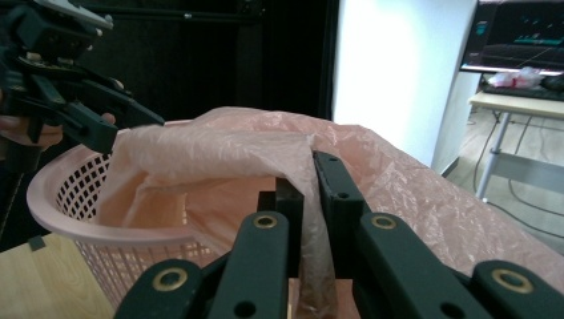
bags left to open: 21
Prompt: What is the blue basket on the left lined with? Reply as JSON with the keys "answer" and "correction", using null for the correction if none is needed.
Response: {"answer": "a thin plastic bag", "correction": "the basket is pink, not blue"}

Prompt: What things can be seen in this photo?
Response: A basket, a thin plastic bag, black gripper parts, a desk, a screen and some cables.

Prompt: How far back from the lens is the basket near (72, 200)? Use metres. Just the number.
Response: 0.30

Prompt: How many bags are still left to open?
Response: 21 bags

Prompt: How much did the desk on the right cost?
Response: Can't tell from the photo.

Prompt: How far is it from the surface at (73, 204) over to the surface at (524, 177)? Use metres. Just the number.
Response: 1.98

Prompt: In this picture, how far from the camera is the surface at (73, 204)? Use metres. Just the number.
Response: 0.30

